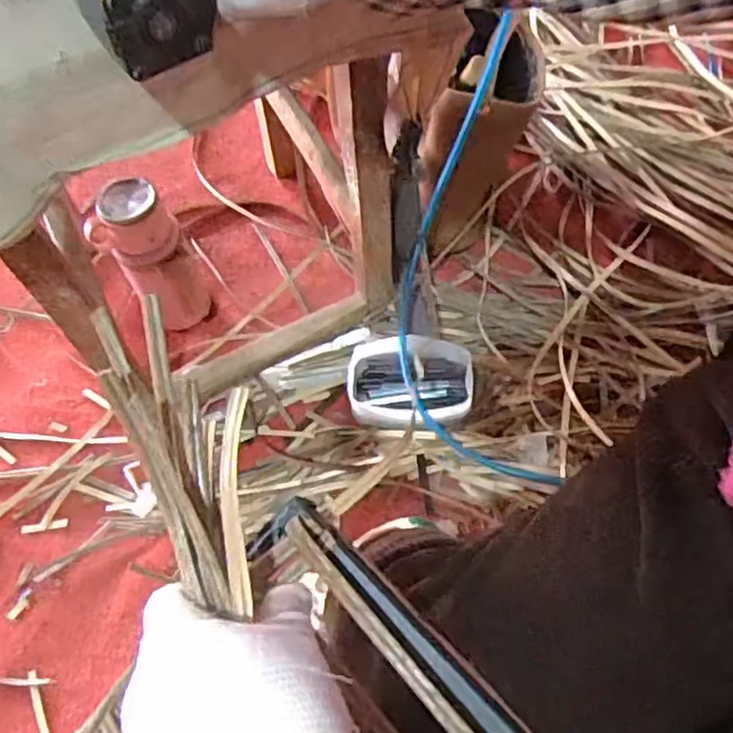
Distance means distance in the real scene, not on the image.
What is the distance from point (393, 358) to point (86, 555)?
0.41 metres

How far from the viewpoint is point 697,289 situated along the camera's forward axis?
82.8 centimetres

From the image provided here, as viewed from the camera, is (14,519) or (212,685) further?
(14,519)

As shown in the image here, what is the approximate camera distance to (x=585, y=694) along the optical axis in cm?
31.4

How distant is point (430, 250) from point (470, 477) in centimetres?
31.6

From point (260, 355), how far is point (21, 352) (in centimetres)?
32.7

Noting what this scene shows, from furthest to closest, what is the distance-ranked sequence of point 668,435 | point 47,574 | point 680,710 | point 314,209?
1. point 314,209
2. point 47,574
3. point 668,435
4. point 680,710

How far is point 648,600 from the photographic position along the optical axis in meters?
0.32

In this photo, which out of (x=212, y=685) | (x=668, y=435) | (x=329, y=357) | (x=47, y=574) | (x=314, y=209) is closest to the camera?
(x=212, y=685)

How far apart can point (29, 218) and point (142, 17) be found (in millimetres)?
176

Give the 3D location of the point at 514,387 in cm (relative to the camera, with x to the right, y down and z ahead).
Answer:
(17.4, 2.4, 81.0)

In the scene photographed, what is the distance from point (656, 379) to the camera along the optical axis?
0.80 meters

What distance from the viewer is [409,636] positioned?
30.5 centimetres

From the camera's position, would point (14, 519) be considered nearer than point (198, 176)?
Yes

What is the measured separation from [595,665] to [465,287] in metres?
0.62

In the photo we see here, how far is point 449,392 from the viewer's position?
816 millimetres

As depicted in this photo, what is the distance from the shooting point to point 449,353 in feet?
2.68

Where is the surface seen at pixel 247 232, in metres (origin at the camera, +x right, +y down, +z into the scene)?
(-0.168, -0.190, 0.977)

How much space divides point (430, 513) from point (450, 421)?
4.16 inches

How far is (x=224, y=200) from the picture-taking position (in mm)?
997

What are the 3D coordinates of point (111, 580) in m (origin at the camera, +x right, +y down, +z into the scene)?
(-0.280, 0.235, 0.758)

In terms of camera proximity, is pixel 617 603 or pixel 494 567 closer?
pixel 617 603

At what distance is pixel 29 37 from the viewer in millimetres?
432
